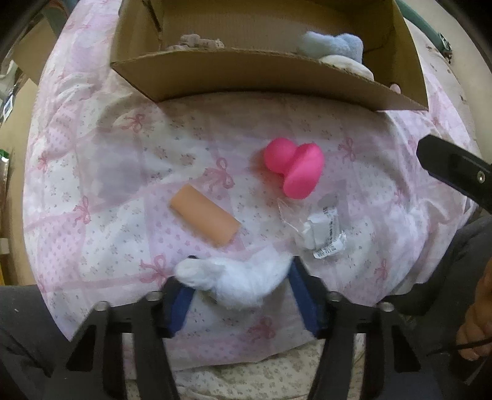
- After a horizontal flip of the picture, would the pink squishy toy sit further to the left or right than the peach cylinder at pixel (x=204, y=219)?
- Left.
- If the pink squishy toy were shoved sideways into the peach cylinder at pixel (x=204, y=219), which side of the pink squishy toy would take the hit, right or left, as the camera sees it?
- Left.
